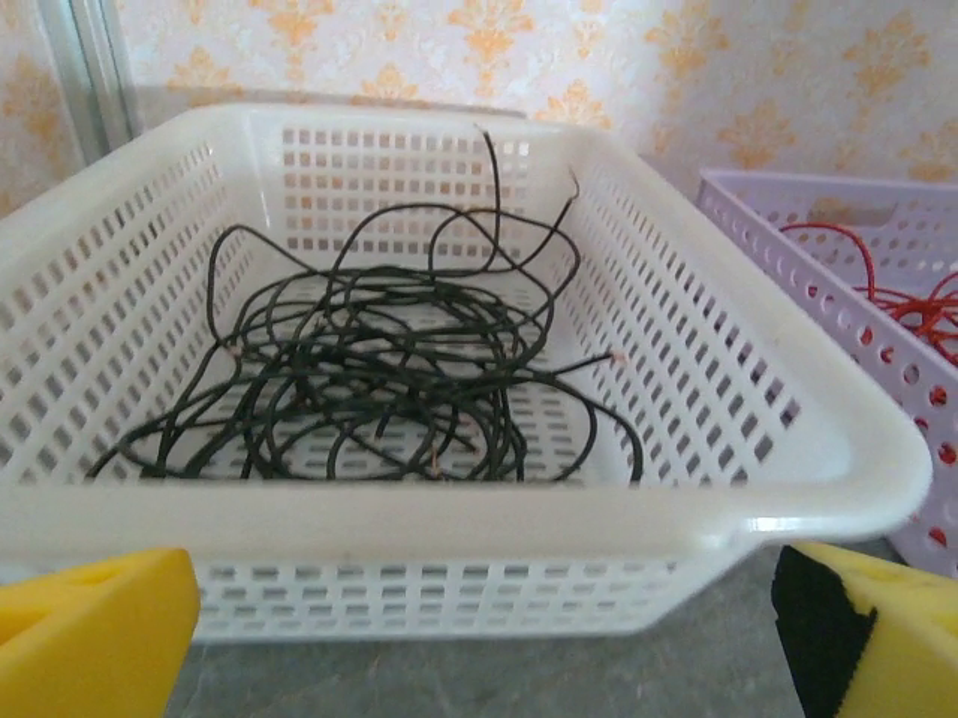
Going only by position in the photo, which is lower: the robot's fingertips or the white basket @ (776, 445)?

In the photo, the robot's fingertips appear lower than the white basket @ (776, 445).

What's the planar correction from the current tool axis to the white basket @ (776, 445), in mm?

It's 88 millimetres right and 27 millimetres down.

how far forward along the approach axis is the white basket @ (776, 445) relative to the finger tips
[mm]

78 millimetres or so.

